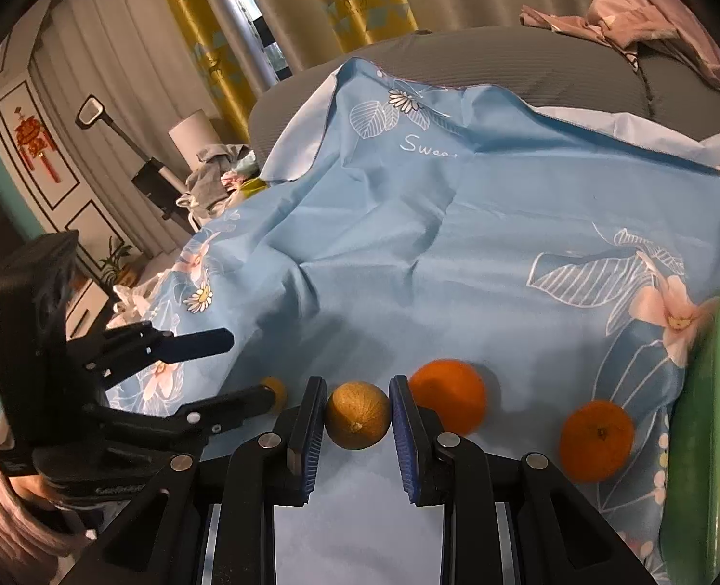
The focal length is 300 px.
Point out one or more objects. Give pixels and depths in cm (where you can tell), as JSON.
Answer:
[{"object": "yellowish fruit", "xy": [358, 415], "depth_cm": 10.0}, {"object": "red knot charm", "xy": [34, 139]}, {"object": "green bowl", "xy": [697, 461]}, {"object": "grey sofa", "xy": [528, 59]}, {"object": "white wall", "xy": [72, 156]}]

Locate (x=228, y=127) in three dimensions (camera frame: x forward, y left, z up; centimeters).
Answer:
(98.8, 53.0, 68.0)

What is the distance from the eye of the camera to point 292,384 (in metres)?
0.214

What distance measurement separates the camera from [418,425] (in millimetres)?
84

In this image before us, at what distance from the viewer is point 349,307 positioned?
0.245m

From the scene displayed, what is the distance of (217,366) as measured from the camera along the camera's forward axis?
0.253 meters

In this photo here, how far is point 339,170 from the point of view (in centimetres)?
42.6

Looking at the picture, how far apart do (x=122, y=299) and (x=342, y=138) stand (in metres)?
0.806

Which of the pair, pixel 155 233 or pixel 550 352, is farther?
pixel 155 233

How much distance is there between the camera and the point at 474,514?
1.85 inches

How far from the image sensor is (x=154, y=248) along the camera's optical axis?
5.928 ft

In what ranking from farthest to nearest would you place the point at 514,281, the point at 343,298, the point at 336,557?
the point at 343,298, the point at 514,281, the point at 336,557

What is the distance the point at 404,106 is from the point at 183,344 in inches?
17.04

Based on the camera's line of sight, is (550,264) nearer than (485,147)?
Yes

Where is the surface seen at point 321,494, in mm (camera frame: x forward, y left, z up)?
(149, 23, -122)

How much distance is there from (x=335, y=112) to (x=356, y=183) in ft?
0.534

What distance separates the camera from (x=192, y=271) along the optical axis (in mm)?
410

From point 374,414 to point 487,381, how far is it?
97 millimetres
